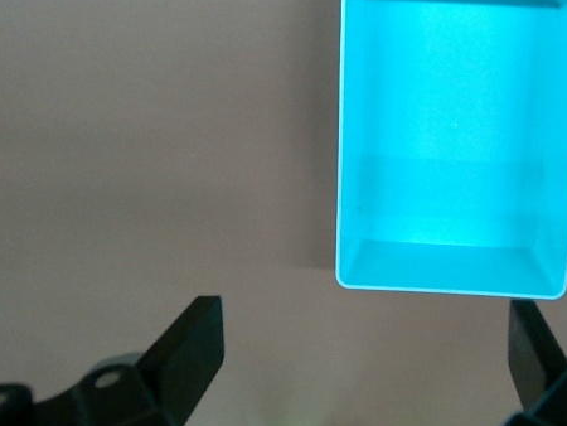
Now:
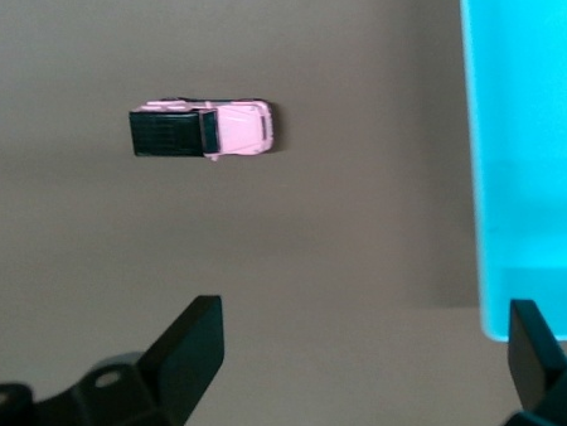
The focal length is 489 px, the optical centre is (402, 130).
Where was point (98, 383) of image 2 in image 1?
on the gripper
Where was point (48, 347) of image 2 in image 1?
out of view
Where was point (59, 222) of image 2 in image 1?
out of view
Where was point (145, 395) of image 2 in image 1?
on the gripper
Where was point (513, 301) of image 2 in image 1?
on the gripper
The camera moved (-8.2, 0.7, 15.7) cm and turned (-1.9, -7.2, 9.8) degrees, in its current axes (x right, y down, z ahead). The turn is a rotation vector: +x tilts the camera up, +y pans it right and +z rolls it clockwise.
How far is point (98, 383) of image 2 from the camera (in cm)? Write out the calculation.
In image 1: it moves with the camera, so can't triangulate
Estimated depth ≈ 10.3 cm
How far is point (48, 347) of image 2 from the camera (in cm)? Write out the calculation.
In image 1: out of view, so can't triangulate
Estimated depth ≈ 52.7 cm
